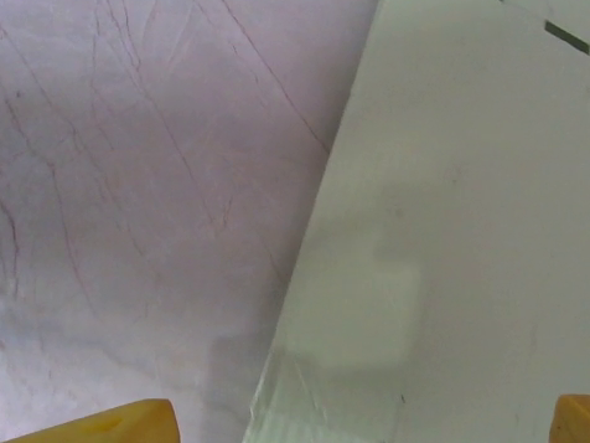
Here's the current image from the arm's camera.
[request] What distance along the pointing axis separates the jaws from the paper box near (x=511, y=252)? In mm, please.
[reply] 81 mm
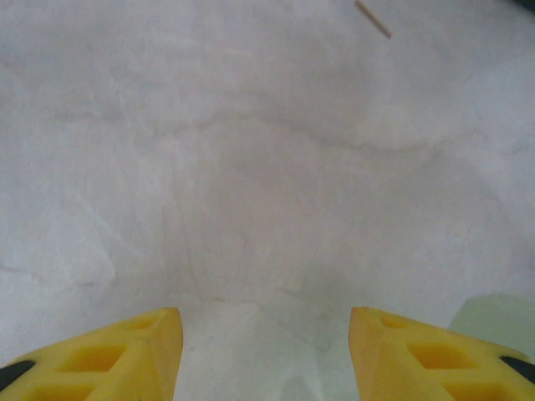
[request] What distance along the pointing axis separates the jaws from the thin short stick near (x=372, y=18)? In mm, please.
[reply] 228 mm
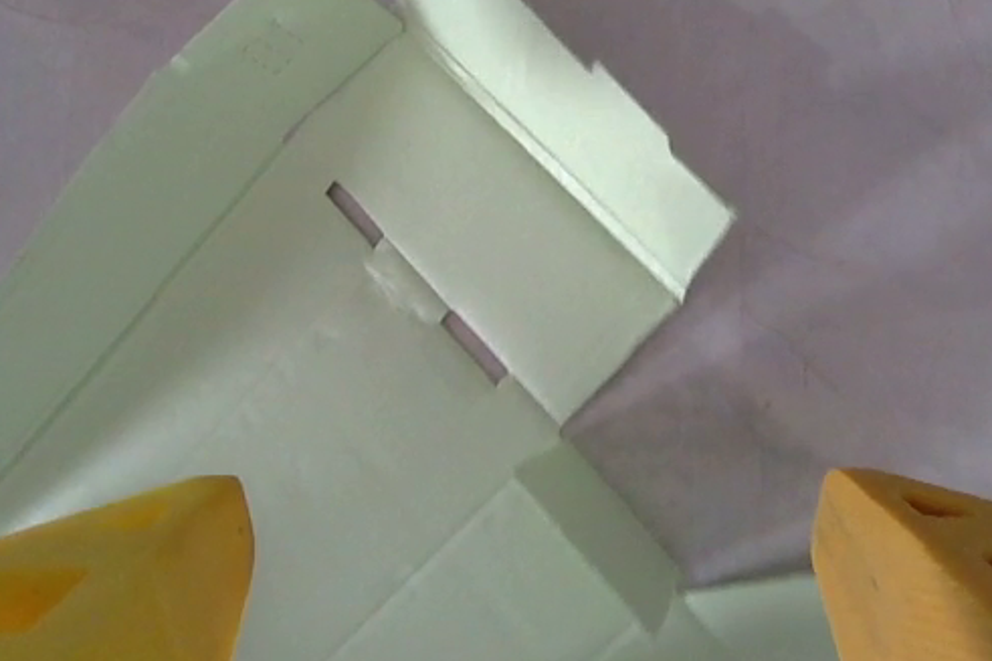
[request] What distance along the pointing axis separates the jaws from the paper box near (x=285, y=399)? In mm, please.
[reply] 92 mm
